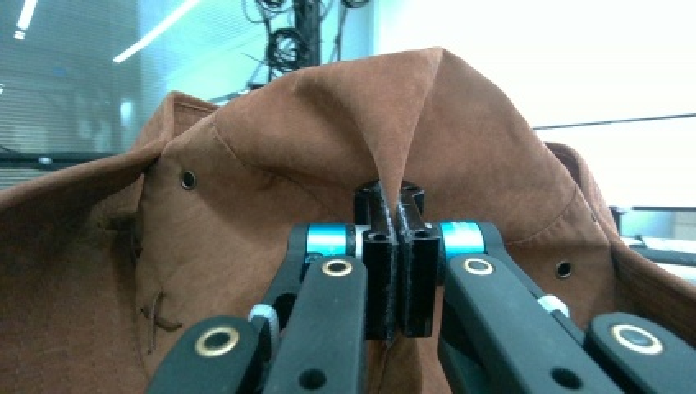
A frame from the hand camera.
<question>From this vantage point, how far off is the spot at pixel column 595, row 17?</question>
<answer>5.1 ft</answer>
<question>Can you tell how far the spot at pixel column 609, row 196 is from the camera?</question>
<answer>4.8 ft</answer>
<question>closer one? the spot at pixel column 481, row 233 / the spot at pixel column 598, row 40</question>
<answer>the spot at pixel column 481, row 233</answer>
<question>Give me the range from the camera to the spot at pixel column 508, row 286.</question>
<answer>0.2 ft</answer>
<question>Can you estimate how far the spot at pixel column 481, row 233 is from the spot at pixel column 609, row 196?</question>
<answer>5.7 ft</answer>
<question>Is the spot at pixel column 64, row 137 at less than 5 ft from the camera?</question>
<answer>no</answer>
